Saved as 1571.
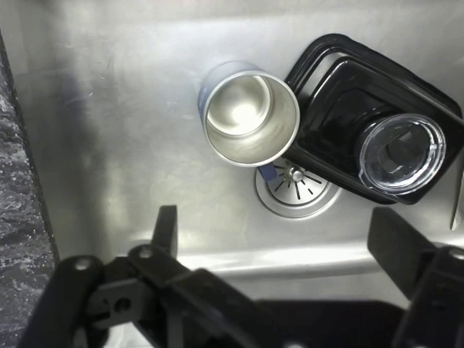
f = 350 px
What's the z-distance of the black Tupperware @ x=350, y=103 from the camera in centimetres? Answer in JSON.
{"value_cm": 37.9}

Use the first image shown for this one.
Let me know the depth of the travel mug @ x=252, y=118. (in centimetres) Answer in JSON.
{"value_cm": 42.2}

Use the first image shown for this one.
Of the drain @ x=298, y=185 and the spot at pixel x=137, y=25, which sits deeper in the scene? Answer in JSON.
{"value": "drain @ x=298, y=185"}

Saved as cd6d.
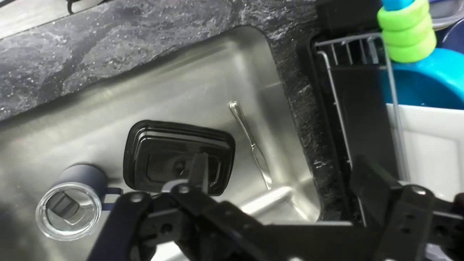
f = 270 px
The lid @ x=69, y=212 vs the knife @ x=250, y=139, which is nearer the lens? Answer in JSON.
{"value": "lid"}

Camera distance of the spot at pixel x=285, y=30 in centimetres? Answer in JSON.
{"value_cm": 40.9}

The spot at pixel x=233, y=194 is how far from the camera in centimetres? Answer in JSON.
{"value_cm": 61.3}

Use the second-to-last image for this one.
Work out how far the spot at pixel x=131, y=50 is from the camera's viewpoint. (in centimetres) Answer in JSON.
{"value_cm": 37.9}

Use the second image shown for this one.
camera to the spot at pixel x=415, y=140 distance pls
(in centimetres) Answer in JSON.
{"value_cm": 31.0}

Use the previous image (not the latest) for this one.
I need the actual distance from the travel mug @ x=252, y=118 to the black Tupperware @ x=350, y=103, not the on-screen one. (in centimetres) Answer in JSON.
{"value_cm": 10.9}

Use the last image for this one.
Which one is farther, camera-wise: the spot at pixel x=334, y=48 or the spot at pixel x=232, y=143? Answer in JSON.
{"value": "spot at pixel x=232, y=143"}

